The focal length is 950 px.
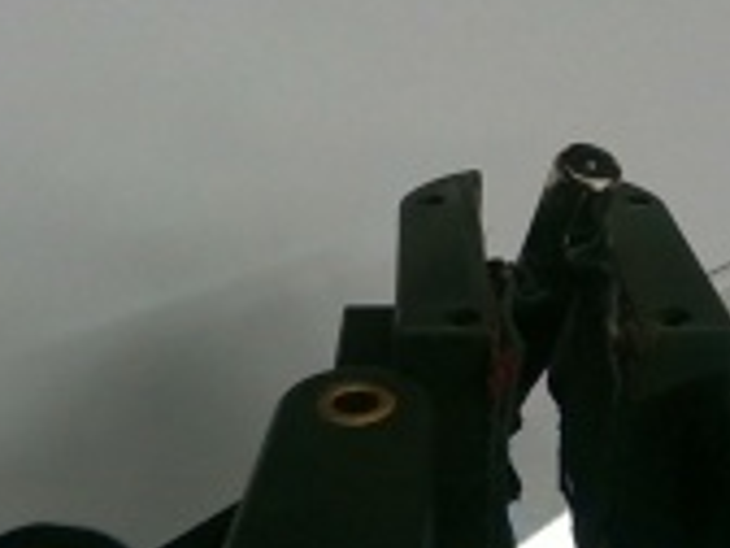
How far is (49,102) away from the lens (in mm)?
156

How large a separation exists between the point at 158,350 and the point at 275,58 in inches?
2.55

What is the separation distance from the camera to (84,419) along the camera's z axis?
128 mm

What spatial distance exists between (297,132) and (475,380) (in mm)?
98

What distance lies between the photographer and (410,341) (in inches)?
3.03

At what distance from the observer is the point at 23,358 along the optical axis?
131 mm

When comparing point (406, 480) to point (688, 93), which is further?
point (688, 93)

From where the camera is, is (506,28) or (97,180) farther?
(506,28)

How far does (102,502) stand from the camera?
12.3 cm

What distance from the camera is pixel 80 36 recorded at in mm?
165

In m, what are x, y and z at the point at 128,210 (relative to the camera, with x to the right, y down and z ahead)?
(-0.036, -0.010, 0.148)

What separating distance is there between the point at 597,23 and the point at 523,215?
0.065 m

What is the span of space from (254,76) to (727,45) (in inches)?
4.70

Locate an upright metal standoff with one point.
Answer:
(580, 167)

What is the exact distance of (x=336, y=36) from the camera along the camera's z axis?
0.183 meters

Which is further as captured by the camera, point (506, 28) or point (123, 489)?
point (506, 28)

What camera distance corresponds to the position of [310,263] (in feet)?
0.499

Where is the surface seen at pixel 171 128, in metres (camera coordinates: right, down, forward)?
(-0.032, -0.024, 0.159)
